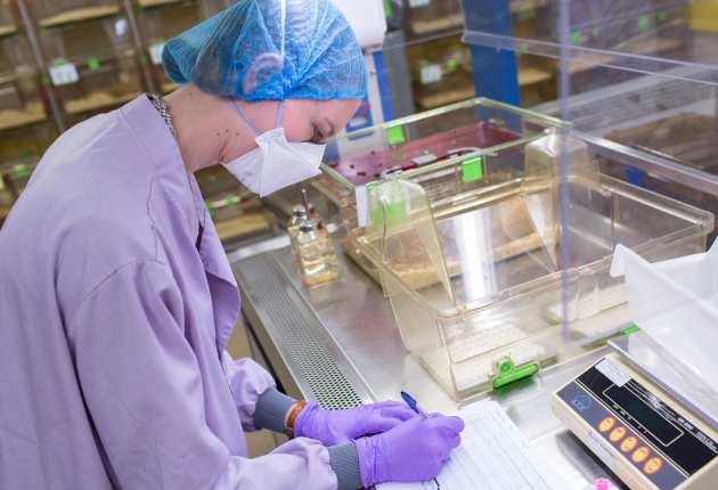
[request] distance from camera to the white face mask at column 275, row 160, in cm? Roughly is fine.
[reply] The depth is 121 centimetres.
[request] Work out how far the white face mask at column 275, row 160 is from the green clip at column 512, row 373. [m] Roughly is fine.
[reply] Roughly 0.40 metres.
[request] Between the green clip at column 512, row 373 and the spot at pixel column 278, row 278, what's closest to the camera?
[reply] The green clip at column 512, row 373 is nearer the lens.
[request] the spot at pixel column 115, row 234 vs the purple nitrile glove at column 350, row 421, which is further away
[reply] The purple nitrile glove at column 350, row 421 is the more distant one.
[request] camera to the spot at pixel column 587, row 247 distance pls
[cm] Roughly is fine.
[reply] Maybe 141 centimetres.
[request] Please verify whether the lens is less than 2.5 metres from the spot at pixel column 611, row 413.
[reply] yep
